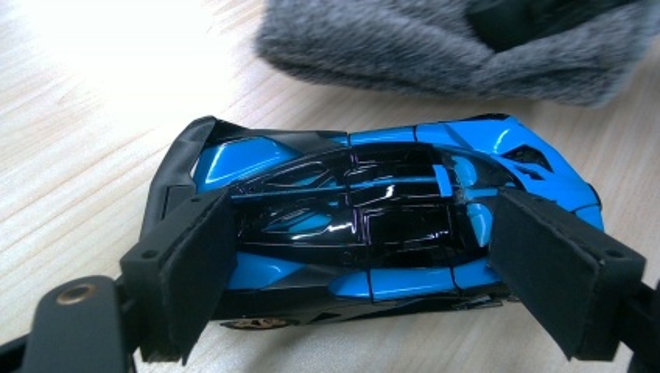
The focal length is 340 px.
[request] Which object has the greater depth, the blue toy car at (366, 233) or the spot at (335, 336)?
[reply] The spot at (335, 336) is deeper.
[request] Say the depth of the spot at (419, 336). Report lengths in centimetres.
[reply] That's 11.3 cm.
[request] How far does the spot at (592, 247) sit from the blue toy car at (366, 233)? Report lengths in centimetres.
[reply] Roughly 4.7 cm in a straight line.
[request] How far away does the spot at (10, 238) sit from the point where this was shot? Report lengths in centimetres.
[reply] I'd say 13.2 cm.
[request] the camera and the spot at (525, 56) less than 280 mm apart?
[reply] yes
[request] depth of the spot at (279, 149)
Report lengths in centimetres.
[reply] It's about 11.7 cm away.
